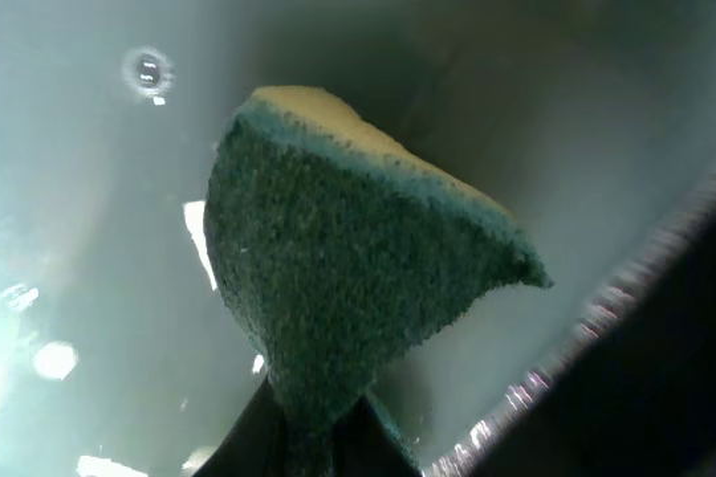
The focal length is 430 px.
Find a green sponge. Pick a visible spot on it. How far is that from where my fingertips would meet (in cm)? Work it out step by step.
Where the fingertips would meet: pixel (304, 393), depth ~ 9.5 cm
Green sponge: pixel (362, 245), depth ~ 6.6 cm
Ahead = object depth - fingertip depth = 6.6 - 9.5 = -2.9 cm
Right of the fingertips ~ 0.9 cm
Down from the fingertips ~ -3.3 cm
Total distance = sqrt(ahead**2 + right**2 + down**2) = sqrt((-2.9)**2 + 0.9**2 + (-3.3)**2) = 4.5 cm
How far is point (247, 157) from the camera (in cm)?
7.2
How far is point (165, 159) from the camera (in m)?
0.101
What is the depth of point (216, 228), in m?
0.078
